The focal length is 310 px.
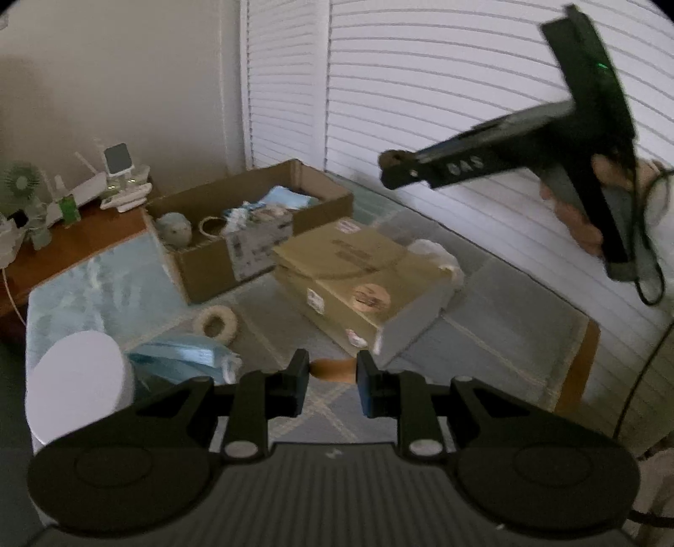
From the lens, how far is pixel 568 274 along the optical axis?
322 millimetres

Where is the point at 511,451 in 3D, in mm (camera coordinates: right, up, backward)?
(37, -35, -51)

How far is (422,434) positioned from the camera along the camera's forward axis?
0.07 meters

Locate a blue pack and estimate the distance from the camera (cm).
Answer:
(181, 358), 19.7 cm

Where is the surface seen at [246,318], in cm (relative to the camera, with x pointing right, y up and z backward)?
(-8.6, -3.5, -29.3)

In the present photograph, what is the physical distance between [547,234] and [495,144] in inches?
10.97

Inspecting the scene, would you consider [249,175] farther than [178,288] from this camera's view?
Yes

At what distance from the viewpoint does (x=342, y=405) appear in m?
0.23

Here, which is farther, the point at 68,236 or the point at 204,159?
the point at 204,159

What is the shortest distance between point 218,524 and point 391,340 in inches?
8.27

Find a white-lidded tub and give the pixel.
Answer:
(78, 379)

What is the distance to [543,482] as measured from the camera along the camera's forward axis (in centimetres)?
4.0

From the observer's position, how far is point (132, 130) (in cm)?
68.9

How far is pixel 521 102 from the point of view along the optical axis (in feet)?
0.91

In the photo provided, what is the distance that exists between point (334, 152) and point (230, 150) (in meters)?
0.53

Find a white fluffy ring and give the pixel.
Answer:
(216,323)

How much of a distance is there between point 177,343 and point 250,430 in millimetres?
166

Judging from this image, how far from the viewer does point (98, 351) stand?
168mm

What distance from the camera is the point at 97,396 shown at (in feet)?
0.47

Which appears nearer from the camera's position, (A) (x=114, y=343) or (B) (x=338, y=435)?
(A) (x=114, y=343)

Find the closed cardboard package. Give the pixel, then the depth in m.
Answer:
(362, 269), 0.257 m
